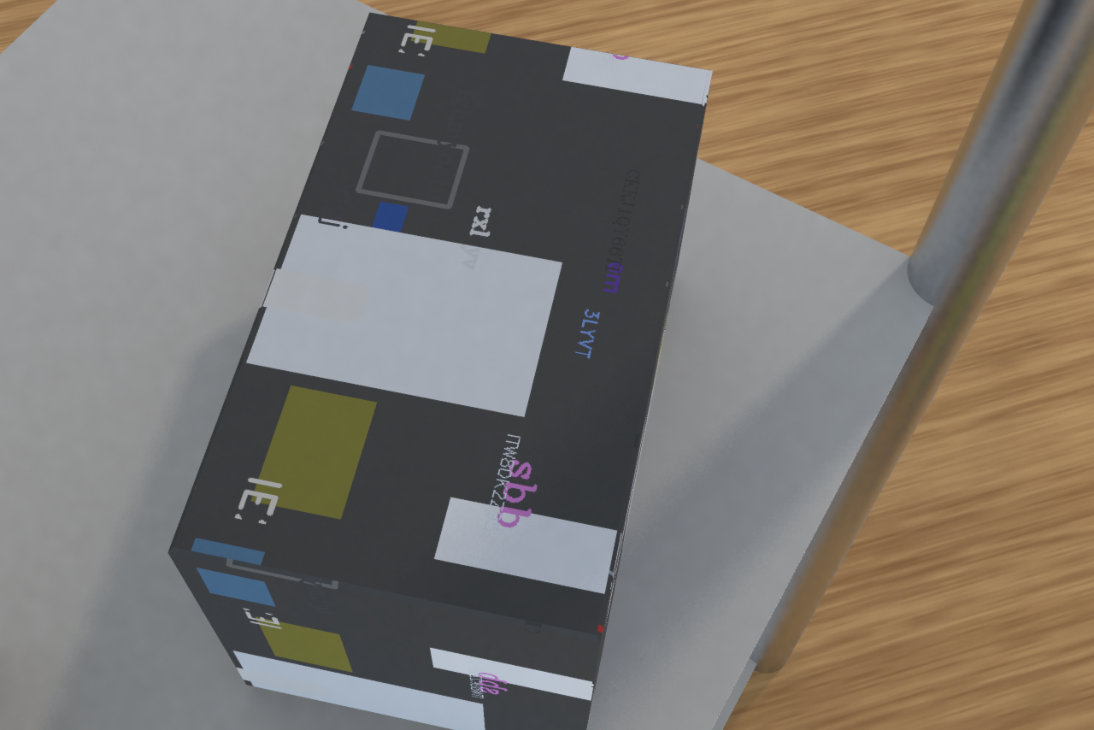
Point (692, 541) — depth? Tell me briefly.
Depth: 11.5 inches.

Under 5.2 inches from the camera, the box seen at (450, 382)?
nope

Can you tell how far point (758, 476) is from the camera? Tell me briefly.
11.8 inches or so.

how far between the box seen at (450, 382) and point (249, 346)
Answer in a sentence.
The distance is about 1.4 inches.

